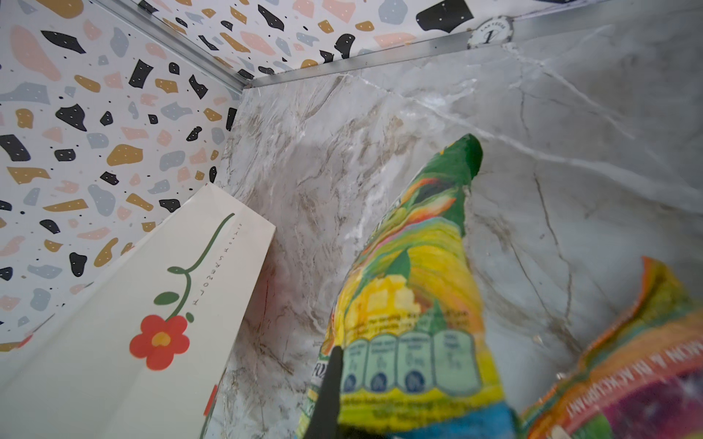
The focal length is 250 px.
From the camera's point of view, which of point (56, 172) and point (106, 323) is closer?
point (106, 323)

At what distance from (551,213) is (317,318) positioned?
24.1 centimetres

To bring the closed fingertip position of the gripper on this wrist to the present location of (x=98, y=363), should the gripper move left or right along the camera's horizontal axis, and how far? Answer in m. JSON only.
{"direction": "left", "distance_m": 0.163}

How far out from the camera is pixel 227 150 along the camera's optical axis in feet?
1.882

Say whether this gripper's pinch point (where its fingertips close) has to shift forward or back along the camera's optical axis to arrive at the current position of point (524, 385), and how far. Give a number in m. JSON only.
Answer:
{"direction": "forward", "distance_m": 0.067}

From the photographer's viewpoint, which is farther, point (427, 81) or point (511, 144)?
point (427, 81)

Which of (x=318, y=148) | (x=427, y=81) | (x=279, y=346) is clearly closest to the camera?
(x=427, y=81)

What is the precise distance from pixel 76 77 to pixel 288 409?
0.649m

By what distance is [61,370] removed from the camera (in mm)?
149

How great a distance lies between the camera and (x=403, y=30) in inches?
11.80

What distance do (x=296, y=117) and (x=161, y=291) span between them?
30.6cm

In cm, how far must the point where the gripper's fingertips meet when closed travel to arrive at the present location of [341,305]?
2.0

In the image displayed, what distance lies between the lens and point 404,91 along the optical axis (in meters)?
0.277

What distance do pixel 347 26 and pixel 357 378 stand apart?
1.256 feet

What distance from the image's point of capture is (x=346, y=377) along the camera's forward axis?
0.221 ft

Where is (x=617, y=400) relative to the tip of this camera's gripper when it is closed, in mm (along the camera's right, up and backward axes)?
(127, -29, -19)

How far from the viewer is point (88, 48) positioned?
45.3 cm

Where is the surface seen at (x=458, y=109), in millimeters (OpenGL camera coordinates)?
(106, 96, -231)

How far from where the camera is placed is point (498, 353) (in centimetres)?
17.3

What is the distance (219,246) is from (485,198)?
0.276 m

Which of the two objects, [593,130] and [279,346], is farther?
[279,346]

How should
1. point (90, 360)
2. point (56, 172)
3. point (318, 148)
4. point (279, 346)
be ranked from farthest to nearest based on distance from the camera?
point (56, 172)
point (318, 148)
point (279, 346)
point (90, 360)

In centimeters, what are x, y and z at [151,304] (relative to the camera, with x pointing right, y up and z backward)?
(-16.1, -6.7, -20.2)

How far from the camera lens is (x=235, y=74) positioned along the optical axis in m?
0.602

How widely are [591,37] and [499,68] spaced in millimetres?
57

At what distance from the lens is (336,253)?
291 mm

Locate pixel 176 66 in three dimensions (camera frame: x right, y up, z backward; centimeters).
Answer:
(-37.7, 31.5, -54.3)
